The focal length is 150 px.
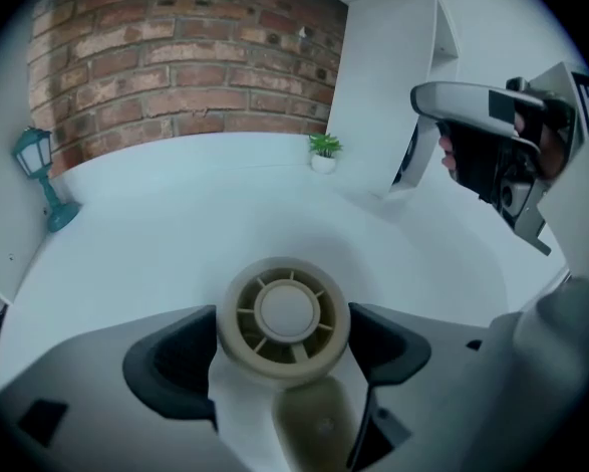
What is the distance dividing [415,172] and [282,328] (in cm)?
62.6

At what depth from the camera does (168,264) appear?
0.137 metres

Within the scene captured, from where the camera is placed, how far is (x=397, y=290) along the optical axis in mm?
165

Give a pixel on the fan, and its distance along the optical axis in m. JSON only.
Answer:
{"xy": [283, 317], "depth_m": 0.075}

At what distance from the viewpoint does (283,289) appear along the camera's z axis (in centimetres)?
8.1

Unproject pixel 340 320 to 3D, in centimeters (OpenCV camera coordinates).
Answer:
(2.7, 5.0, 8.1)

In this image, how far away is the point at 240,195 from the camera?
0.250 meters

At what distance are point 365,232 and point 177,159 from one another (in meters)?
0.390

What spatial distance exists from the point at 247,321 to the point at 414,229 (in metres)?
0.345

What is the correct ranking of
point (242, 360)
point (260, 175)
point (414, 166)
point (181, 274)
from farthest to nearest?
point (414, 166) → point (260, 175) → point (181, 274) → point (242, 360)

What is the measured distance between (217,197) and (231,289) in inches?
8.14

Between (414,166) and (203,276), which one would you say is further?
(414,166)

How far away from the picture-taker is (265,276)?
87mm

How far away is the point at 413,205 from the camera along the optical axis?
1.163 ft

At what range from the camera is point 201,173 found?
11.26 inches

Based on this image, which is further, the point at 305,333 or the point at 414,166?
the point at 414,166

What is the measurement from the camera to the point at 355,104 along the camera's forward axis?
0.953 ft

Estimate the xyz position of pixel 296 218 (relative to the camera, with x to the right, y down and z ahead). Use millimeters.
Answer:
(3, -27, 229)
